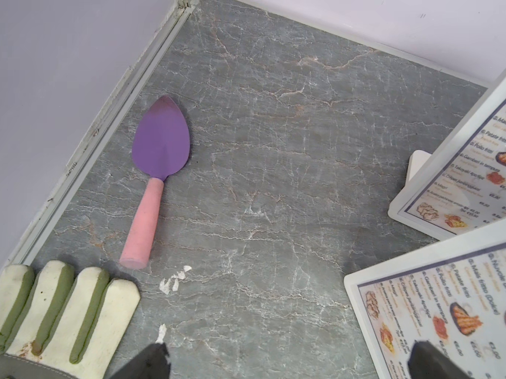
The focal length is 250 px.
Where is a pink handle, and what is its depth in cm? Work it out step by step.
Pixel: (140, 236)
Edges: (131, 268), (161, 179)
Size in pixels = √((161 − 131)² + (268 − 179)²) = 94 px
Actual size ≈ 10.4 cm
Depth = focal length × actual size / size in pixels = 250 × 10.4 / 94 = 27.7 cm
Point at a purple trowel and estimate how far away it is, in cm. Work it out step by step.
Pixel: (160, 145)
Edges: (131, 268), (173, 101)
Size in pixels = √((173 − 131)² + (268 − 101)²) = 172 px
Actual size ≈ 21.1 cm
Depth = focal length × actual size / size in pixels = 250 × 21.1 / 172 = 30.7 cm
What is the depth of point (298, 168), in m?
0.337
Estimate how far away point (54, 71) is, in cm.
30.2
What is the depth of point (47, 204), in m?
0.300
